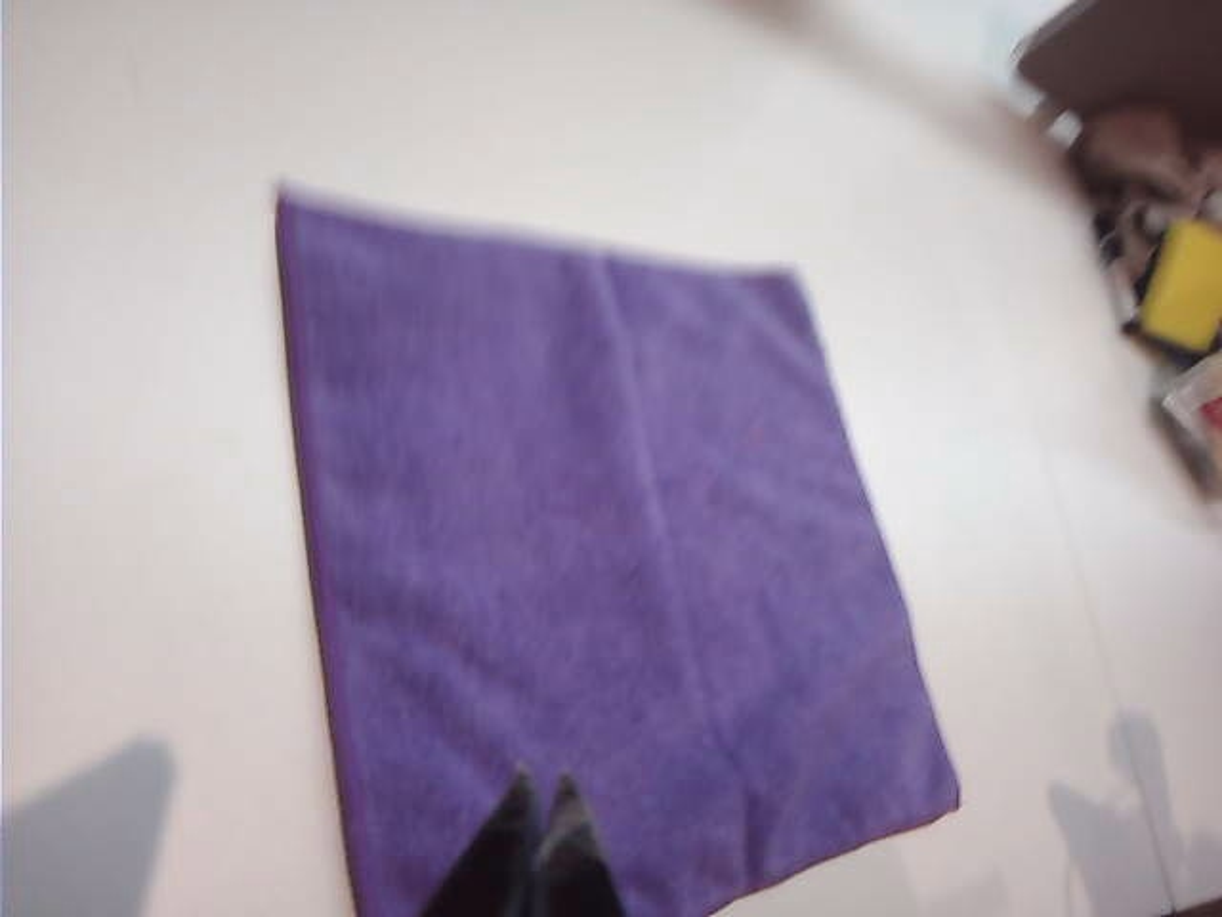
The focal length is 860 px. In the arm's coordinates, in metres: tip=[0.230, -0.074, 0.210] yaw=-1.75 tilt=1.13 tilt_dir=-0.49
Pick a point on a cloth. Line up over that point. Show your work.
Cloth: at (594, 554)
Spot straight below the gripper: (201, 897)
Gap right in the image: about 0.114 m
Gap up in the image: about 0.127 m
Image right, in the arm's axes = (cos(yaw), sin(yaw)) = (cos(-1.75), sin(-1.75)) = (-0.178, -0.984)
Image up, in the arm's axes = (-sin(yaw), cos(yaw)) = (0.984, -0.178)
Move = gap right * image right + gap up * image up = 0.114 * (-0.178, -0.984) + 0.127 * (0.984, -0.178) = (0.105, -0.135) m
Target = tip + move = (0.230, -0.074) + (0.105, -0.135) = (0.335, -0.209) m
Distance to move = sqrt(0.105^2 + (-0.135)^2) = 0.171 m
Lined up before the move (within 0.02 m)? 0.171 >= 0.02, so no
